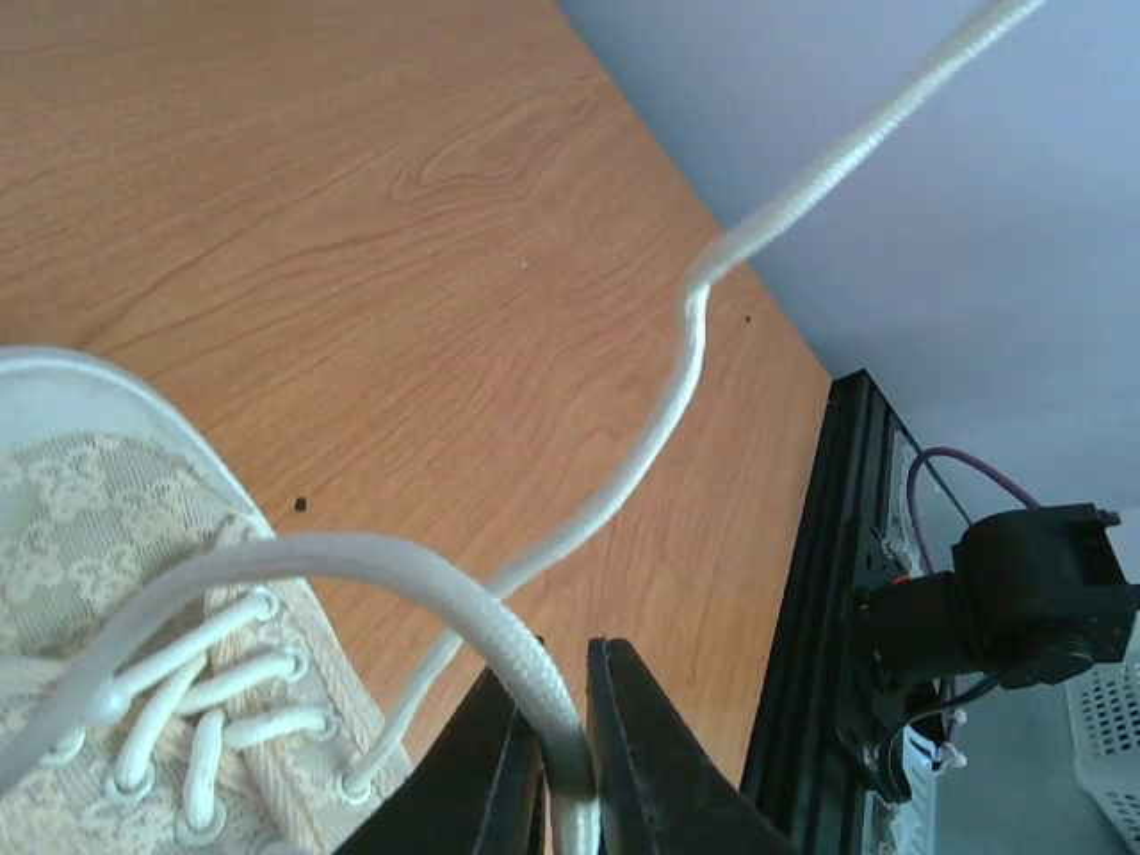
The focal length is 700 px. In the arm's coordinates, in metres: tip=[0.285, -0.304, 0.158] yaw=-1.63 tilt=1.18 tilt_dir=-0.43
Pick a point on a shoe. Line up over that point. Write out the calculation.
Shoe: at (107, 535)
Going straight down, the gripper lands at: (304, 761)
Gap right in the image ≈ -0.049 m
Gap up in the image ≈ 0.045 m
Image right, in the arm's axes = (cos(yaw), sin(yaw)) = (cos(-1.63), sin(-1.63)) = (-0.059, -0.998)
Image up, in the arm's axes = (-sin(yaw), cos(yaw)) = (0.998, -0.059)
Move = gap right × image right + gap up × image up = -0.049 × (-0.059, -0.998) + 0.045 × (0.998, -0.059) = (0.048, 0.046) m
Target = tip + move = (0.285, -0.304) + (0.048, 0.046) = (0.333, -0.258) m
Distance to move = √(0.048² + 0.046²) = 0.066 m
Lined up before the move (within 0.02 m)? 0.066 ≥ 0.02, so no
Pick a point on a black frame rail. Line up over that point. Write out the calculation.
Black frame rail: at (820, 588)
Going straight down, the gripper lands at: (304, 761)
Gap right in the image ≈ 0.345 m
Gap up in the image ≈ 0.148 m
Image right, in the arm's axes = (cos(yaw), sin(yaw)) = (cos(-1.63), sin(-1.63)) = (-0.059, -0.998)
Image up, in the arm's axes = (-sin(yaw), cos(yaw)) = (0.998, -0.059)
Move = gap right × image right + gap up × image up = 0.345 × (-0.059, -0.998) + 0.148 × (0.998, -0.059) = (0.127, -0.353) m
Target = tip + move = (0.285, -0.304) + (0.127, -0.353) = (0.412, -0.657) m
Distance to move = √(0.127² + (-0.353)²) = 0.375 m
Lined up before the move (within 0.02 m)? 0.375 ≥ 0.02, so no
